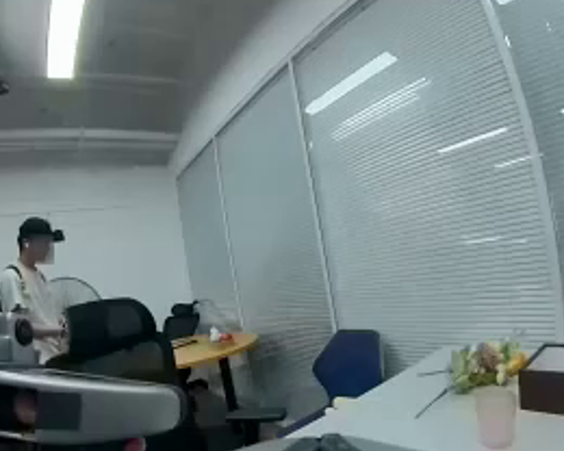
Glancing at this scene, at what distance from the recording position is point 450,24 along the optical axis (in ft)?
3.668

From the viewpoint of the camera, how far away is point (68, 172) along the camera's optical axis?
3380 millimetres

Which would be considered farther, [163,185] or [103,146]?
[163,185]

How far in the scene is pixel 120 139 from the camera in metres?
3.266

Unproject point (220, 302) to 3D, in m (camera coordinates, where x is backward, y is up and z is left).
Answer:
(-2.958, -0.695, 0.576)

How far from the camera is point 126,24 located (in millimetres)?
2779

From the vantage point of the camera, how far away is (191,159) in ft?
10.807

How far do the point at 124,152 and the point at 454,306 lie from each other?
3.743m

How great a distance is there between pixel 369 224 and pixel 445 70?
729 mm

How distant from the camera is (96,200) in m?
3.440

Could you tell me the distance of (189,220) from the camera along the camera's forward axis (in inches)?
136.49

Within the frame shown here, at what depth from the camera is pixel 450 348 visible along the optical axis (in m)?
1.084

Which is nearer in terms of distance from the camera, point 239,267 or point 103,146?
point 239,267

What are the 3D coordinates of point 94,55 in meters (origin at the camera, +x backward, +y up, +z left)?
(-2.999, 1.719, 1.863)

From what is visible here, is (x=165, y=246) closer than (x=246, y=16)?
No

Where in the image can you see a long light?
[72, 3]

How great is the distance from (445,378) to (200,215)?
2770 millimetres

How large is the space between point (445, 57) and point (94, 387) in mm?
1440
